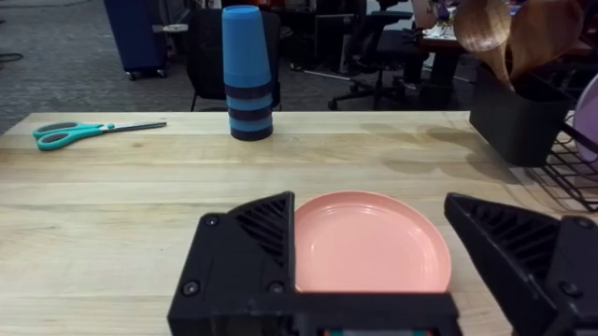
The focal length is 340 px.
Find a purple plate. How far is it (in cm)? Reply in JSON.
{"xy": [586, 108], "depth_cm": 45.4}
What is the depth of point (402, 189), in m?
0.443
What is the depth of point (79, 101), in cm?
261.2
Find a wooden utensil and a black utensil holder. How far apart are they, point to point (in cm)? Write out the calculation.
Wooden utensil: at (547, 24), depth ~ 40.3 cm
Black utensil holder: at (518, 118), depth ~ 43.0 cm
Gap across the image ~ 10.8 cm
Depth gap = 43.0 - 40.3 = 2.7 cm
Distance = sqrt(gap across the image**2 + depth gap**2) = sqrt(10.8**2 + 2.7**2) = 11.1 cm
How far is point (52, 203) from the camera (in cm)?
43.4
